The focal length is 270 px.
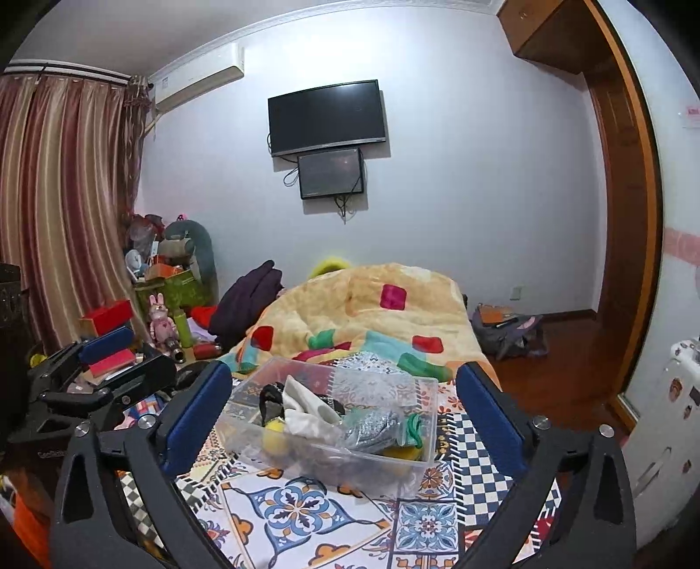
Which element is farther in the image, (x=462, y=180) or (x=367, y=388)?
(x=462, y=180)

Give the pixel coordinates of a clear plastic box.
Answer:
(420,468)

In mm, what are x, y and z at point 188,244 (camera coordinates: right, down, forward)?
(-1106, -330, 1703)

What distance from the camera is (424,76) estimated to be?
1287mm

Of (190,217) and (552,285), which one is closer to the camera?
(552,285)

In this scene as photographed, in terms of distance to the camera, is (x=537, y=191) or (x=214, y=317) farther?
(x=537, y=191)

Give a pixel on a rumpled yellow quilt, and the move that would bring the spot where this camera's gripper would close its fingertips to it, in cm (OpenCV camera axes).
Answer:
[372, 307], offset (9.8, 1.7, 75.5)

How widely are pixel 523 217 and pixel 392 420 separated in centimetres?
179.2

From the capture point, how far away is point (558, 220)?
141.2cm

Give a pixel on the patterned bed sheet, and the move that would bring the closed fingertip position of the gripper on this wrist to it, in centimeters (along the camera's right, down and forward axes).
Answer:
(298,508), offset (-4.8, 19.7, 8.9)

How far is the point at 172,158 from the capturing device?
1702 mm

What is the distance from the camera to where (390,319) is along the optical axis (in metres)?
0.809

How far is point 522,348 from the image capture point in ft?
4.281

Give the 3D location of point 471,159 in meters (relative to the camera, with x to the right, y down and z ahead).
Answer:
(0.817, -0.828, 1.422)

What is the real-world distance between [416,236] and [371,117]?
80.5 centimetres

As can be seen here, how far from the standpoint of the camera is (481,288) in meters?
1.676

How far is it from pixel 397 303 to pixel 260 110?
1625 millimetres

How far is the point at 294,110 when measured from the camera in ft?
4.680

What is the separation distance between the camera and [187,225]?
176.0 centimetres

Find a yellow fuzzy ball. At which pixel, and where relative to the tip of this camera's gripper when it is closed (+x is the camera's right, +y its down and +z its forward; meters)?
(274, 438), offset (-0.072, 0.119, 0.121)

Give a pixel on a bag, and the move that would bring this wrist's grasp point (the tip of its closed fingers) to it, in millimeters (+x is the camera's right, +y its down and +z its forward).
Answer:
(508, 328), offset (933, 178, 1181)

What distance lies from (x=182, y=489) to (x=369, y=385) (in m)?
0.336

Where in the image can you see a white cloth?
(306,409)
